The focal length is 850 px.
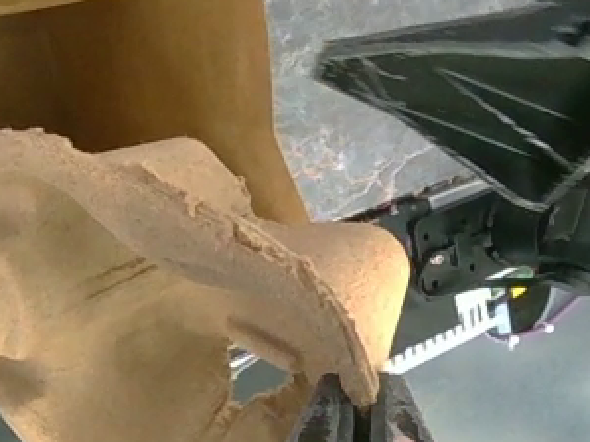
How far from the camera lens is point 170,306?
0.547 ft

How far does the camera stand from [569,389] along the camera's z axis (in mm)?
788

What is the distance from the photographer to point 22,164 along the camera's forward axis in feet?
0.488

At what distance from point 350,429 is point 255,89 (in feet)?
0.664

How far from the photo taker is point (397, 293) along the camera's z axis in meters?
0.158

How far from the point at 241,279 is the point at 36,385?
0.053 metres

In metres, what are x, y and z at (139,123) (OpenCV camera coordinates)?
(-0.065, -0.041, 0.375)

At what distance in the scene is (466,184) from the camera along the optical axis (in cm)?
69.9

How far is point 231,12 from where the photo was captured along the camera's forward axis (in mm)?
299

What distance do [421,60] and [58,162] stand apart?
0.122 m

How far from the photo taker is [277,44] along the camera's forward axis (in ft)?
1.970

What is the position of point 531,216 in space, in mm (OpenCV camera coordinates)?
(189, -4, 667)

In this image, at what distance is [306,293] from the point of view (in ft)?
0.453

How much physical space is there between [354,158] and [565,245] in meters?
0.168

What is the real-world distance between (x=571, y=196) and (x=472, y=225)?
9.5cm

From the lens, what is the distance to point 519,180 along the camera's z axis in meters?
0.255

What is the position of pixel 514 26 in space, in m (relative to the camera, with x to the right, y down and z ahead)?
(0.057, -0.050, 0.219)

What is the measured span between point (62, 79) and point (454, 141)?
0.234 m
